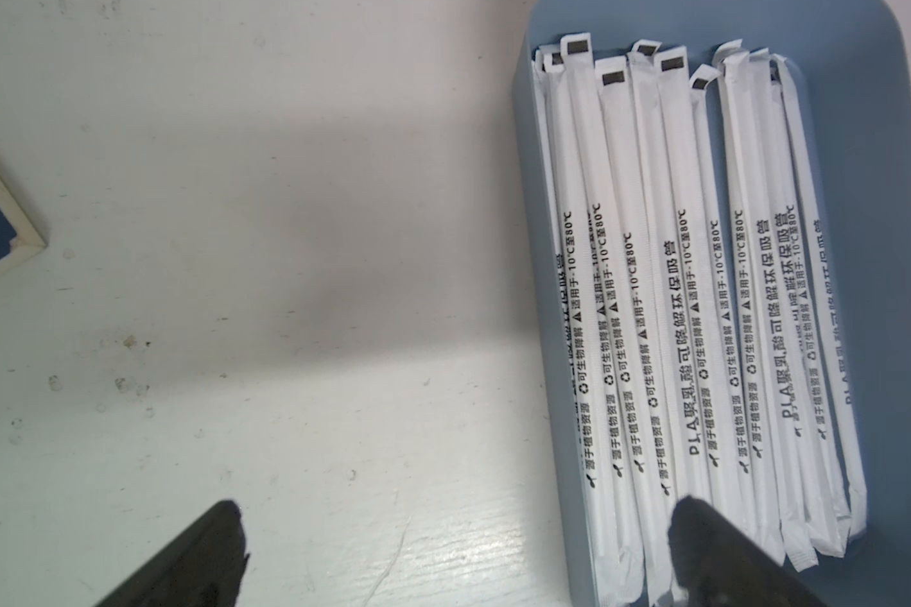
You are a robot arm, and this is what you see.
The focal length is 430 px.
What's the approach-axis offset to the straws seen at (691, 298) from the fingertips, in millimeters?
~121 millimetres
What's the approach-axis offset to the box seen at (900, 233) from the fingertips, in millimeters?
~133 millimetres
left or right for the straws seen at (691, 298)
right
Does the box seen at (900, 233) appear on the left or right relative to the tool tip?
right
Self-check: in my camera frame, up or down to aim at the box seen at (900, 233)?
up
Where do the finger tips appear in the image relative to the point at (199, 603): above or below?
above
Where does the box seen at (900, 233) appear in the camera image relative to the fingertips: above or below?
above
